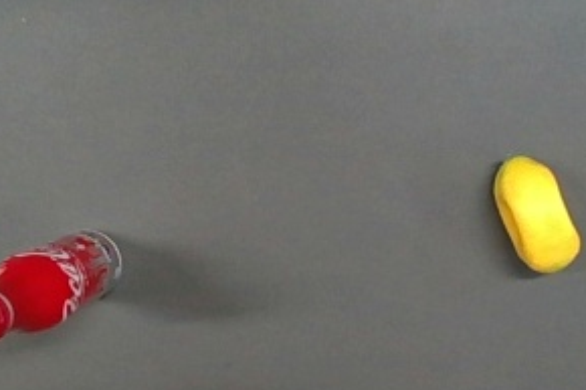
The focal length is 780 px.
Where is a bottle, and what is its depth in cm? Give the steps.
Pixel: (37, 287)
Opposite edges: (22, 253), (48, 328)
Apparent size = sqrt((48 - 22)**2 + (328 - 253)**2) = 79 px
Physical size ~ 5.0 cm
Depth = focal length * physical size / apparent size = 780 * 5.0 / 79 = 49.4 cm
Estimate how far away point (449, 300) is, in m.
0.598
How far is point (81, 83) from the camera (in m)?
0.575
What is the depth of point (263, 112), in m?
0.574
